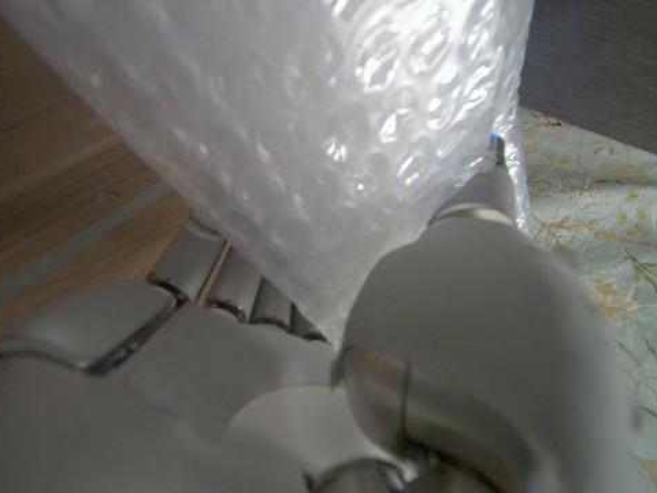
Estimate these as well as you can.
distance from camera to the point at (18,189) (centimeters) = 23.0
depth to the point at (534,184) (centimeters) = 77.6
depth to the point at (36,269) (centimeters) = 27.2
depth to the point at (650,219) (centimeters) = 75.1
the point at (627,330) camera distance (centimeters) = 61.5
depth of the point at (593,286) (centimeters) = 65.6
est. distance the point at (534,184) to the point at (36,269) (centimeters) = 92.9
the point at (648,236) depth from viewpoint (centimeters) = 73.1
